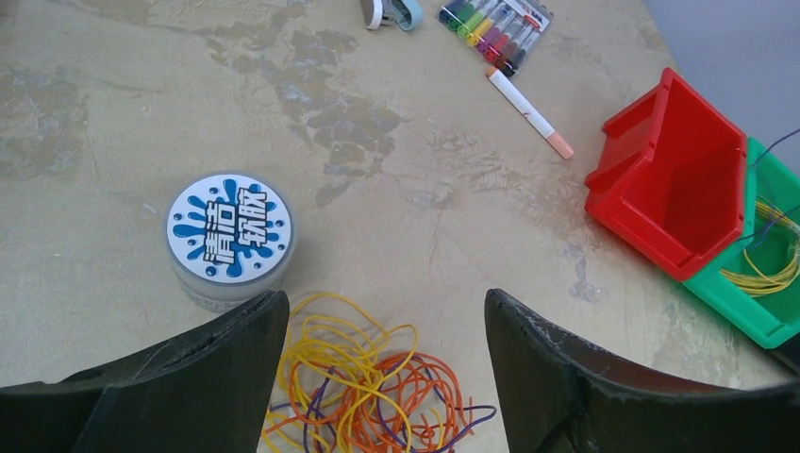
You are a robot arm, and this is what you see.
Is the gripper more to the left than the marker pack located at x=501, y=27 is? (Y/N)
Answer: Y
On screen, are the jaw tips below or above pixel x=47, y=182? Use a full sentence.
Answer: In the picture, the jaw tips are below pixel x=47, y=182.
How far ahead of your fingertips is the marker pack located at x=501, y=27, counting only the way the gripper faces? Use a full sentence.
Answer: The remaining forward travel before the fingers are even with the marker pack located at x=501, y=27 is 37.6 cm.
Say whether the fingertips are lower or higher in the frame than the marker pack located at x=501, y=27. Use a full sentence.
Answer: The fingertips are lower in the frame.
